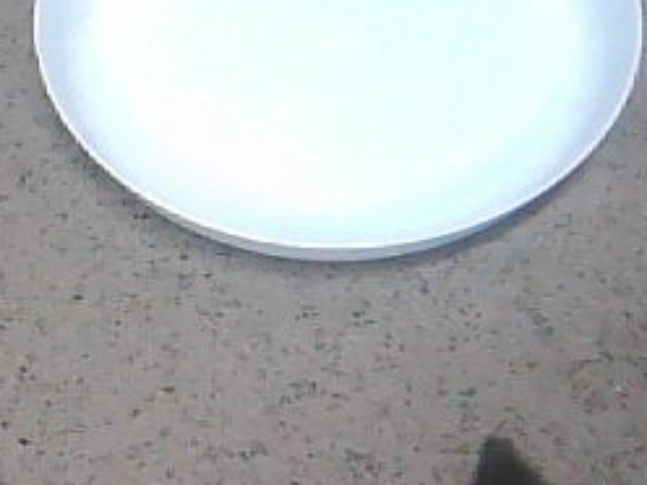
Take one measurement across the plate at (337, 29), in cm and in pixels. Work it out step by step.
True span ≈ 18.1 cm
Edge pixels: (35, 32), (640, 32)
Span in pixels = 640 - 35 = 605 px
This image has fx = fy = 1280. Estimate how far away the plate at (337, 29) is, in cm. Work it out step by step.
Distance = focal length * true span / span in pixels = 1280 * 18.1 / 605 = 38.3 cm
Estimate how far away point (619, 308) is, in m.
0.35
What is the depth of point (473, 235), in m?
0.36
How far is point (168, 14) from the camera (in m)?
0.41
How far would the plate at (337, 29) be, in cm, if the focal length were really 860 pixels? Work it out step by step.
Distance = focal length * true span / span in pixels = 860 * 18.1 / 605 = 25.7 cm
